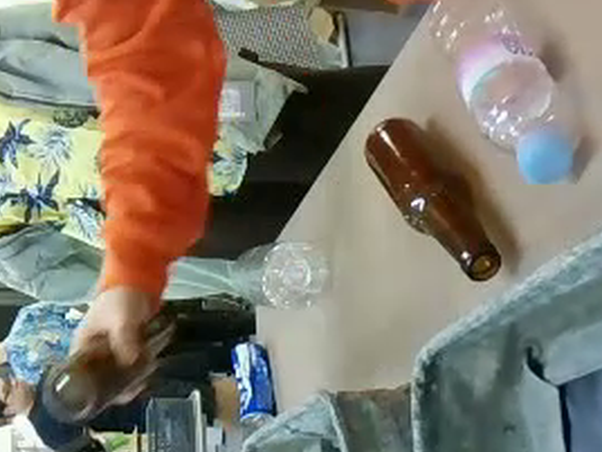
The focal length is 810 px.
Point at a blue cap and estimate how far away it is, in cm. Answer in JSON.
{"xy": [544, 147], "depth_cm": 43.7}
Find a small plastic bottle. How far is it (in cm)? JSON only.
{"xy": [506, 84], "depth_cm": 46.0}
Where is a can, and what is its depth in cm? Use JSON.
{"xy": [250, 360], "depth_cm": 122.1}
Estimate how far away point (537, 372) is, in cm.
47.7
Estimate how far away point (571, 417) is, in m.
0.456
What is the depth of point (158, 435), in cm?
264.9
